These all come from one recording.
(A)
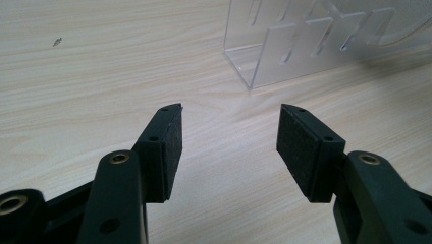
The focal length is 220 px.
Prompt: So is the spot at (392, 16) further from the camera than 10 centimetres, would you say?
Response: yep

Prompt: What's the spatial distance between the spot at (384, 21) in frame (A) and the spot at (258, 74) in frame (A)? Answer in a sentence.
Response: As the crow flies, the spot at (384, 21) in frame (A) to the spot at (258, 74) in frame (A) is 14.0 centimetres.

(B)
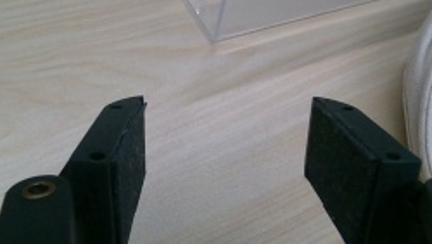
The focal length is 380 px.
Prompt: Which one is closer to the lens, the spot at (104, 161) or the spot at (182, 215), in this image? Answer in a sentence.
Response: Comparing the spot at (104, 161) and the spot at (182, 215), the smaller distance from the camera belongs to the spot at (104, 161).

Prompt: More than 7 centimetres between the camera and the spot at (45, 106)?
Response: yep

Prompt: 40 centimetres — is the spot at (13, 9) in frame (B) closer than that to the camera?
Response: yep

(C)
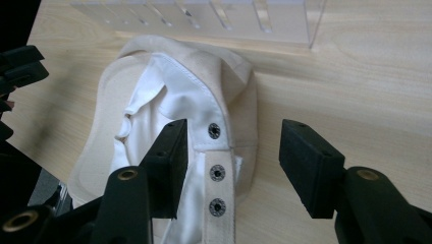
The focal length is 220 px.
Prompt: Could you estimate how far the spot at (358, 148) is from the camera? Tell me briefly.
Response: The spot at (358, 148) is at a depth of 17.5 centimetres.

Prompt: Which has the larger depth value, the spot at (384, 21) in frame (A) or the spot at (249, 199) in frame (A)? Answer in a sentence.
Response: Of the two, the spot at (384, 21) in frame (A) and the spot at (249, 199) in frame (A), the farther is the spot at (384, 21) in frame (A).

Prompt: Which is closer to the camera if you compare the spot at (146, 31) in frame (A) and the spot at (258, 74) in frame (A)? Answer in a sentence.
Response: For the spot at (146, 31) in frame (A) versus the spot at (258, 74) in frame (A), closer to the camera is the spot at (258, 74) in frame (A).

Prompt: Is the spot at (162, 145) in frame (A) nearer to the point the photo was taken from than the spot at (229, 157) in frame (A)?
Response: yep

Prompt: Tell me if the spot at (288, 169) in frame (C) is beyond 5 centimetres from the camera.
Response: yep

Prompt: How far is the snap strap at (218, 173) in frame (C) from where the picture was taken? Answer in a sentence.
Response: The snap strap at (218, 173) in frame (C) appears at a camera distance of 12.7 centimetres.

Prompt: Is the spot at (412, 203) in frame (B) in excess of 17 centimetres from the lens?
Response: nope

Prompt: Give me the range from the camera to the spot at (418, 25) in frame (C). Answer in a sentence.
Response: Looking through the camera, the spot at (418, 25) in frame (C) is about 17.2 centimetres away.

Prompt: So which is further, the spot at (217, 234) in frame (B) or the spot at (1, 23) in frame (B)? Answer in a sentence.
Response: Of the spot at (217, 234) in frame (B) and the spot at (1, 23) in frame (B), the one sitting further away is the spot at (1, 23) in frame (B).

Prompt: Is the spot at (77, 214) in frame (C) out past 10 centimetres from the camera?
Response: nope

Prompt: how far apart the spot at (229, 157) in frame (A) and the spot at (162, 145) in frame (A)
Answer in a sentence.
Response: The real-world distance between the spot at (229, 157) in frame (A) and the spot at (162, 145) in frame (A) is approximately 10.6 centimetres.

